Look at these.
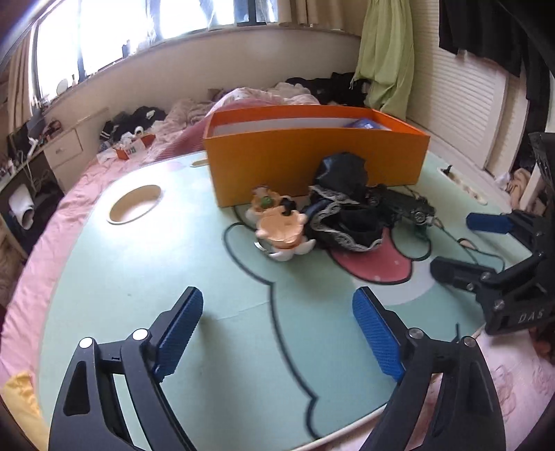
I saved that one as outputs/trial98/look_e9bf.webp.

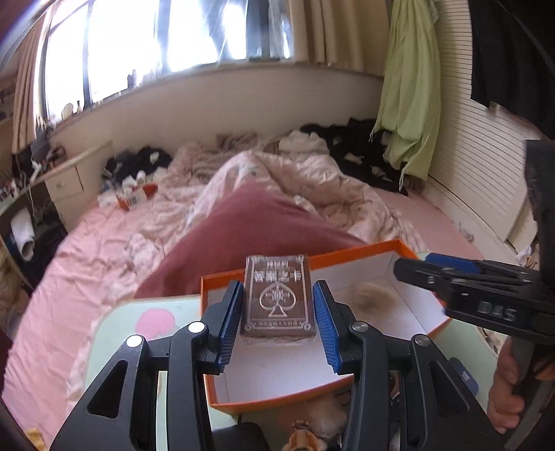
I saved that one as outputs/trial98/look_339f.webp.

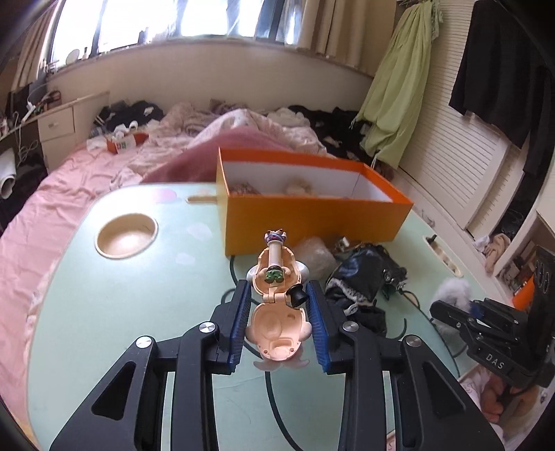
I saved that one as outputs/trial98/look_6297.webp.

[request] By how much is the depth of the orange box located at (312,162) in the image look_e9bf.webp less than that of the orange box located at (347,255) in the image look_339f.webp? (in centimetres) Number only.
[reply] 5.8
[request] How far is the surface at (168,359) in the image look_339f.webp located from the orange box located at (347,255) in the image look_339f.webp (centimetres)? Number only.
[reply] 21.0
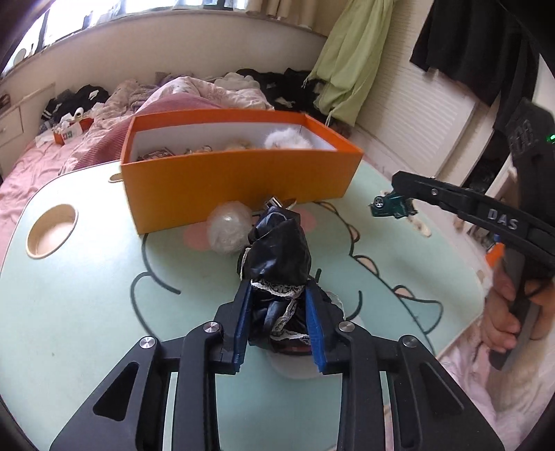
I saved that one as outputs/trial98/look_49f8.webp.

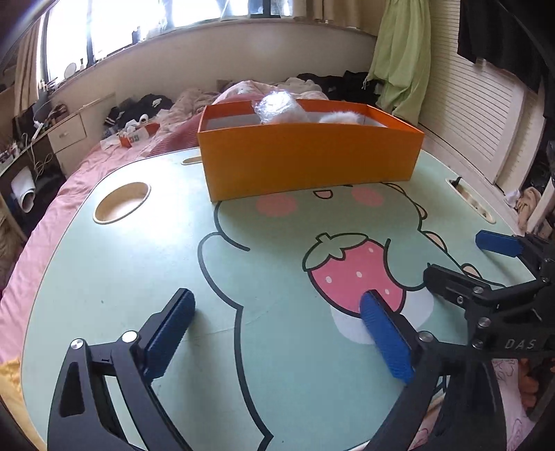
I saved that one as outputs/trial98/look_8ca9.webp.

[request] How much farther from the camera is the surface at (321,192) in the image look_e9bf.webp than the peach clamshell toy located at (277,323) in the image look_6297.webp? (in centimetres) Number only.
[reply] 4.1
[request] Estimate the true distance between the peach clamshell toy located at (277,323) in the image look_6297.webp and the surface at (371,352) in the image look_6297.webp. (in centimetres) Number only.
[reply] 5.3
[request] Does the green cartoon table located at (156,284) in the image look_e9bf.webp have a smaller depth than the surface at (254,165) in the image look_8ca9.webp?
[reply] Yes.
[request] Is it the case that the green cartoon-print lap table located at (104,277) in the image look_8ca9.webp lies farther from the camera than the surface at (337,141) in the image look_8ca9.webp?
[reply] No.
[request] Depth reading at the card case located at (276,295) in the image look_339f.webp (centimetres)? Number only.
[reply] 10.6
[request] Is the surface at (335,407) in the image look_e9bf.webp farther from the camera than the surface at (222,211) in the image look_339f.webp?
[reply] No.
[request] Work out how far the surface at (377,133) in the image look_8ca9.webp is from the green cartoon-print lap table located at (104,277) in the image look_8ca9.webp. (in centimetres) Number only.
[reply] 26.7
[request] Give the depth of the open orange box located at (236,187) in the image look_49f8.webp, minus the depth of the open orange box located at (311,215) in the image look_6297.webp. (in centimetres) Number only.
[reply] -3.2
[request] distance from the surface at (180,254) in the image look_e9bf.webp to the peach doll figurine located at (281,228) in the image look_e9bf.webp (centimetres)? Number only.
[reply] 8.0
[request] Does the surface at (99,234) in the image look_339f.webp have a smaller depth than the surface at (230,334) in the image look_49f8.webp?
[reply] No.
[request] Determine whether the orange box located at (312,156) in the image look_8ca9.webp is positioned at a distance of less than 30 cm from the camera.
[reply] Yes.
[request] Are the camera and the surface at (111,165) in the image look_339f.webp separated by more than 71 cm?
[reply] Yes.
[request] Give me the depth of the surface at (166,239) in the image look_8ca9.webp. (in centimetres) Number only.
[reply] 15.5
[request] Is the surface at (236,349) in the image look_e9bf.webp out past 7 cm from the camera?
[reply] Yes.
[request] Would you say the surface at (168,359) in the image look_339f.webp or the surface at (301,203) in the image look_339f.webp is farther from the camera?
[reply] surface at (301,203) in the image look_339f.webp
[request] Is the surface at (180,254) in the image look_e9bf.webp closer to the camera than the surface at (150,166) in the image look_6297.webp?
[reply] Yes.
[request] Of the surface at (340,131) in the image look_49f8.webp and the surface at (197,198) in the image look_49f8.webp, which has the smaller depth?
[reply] surface at (197,198) in the image look_49f8.webp
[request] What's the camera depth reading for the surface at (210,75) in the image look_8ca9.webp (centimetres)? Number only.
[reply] 99.7
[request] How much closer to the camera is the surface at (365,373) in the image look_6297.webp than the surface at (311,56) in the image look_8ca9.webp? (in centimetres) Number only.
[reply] 91.9
